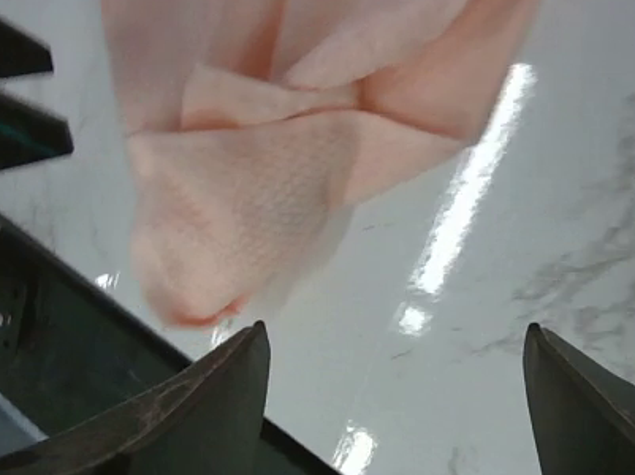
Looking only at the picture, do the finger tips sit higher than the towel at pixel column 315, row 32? No.
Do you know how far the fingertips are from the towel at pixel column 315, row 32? 0.19 metres in a straight line.
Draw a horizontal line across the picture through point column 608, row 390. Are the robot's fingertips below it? No.
